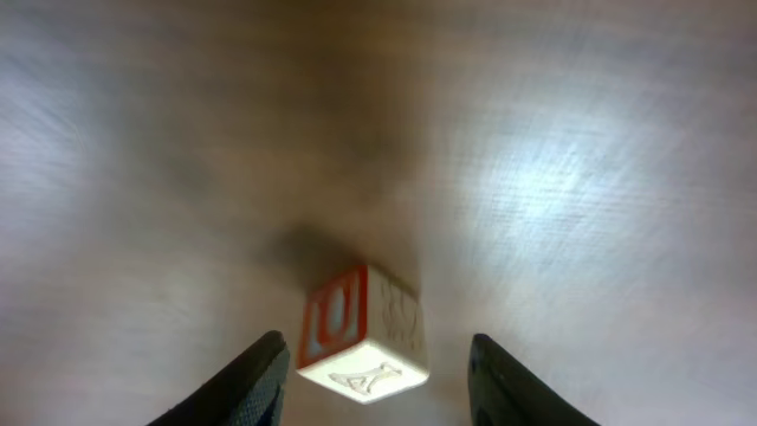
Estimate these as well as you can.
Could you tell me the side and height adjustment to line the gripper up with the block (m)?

0.004 m left, then 0.008 m down.

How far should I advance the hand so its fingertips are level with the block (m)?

0.007 m.

